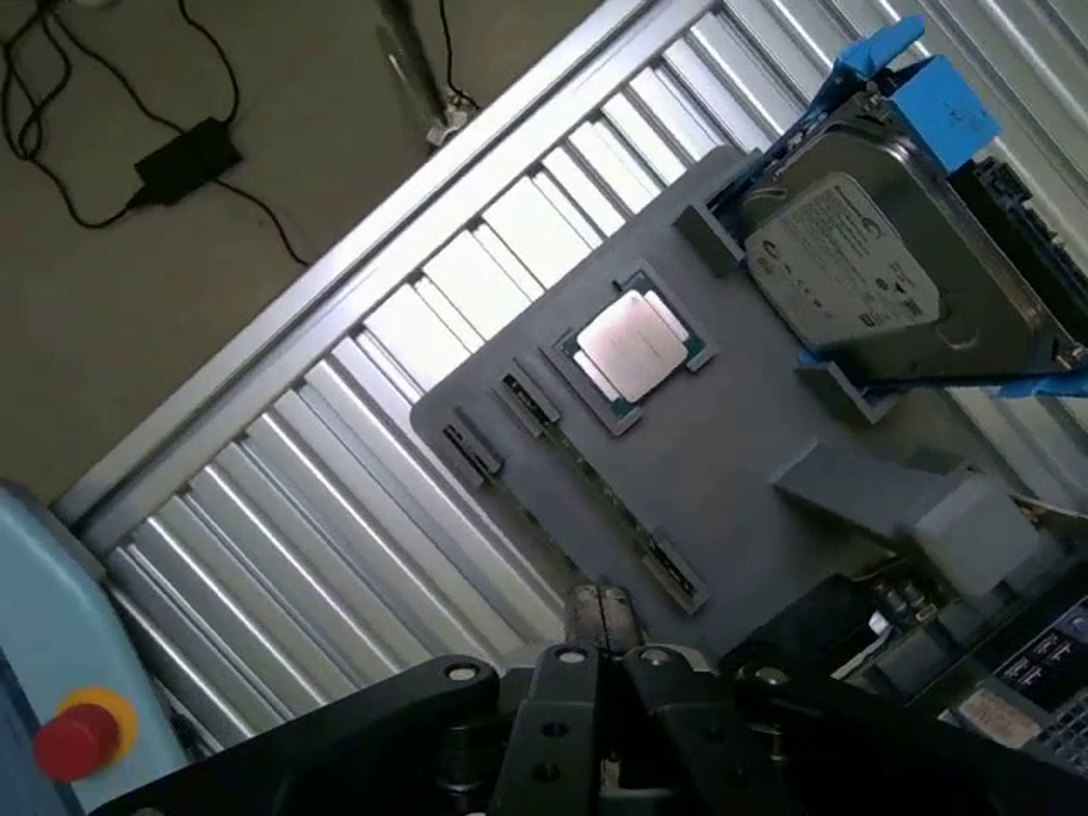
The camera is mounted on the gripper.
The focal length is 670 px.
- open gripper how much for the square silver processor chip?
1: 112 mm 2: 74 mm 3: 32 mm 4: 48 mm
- 4
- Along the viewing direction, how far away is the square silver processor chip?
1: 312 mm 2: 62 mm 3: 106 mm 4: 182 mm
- 1
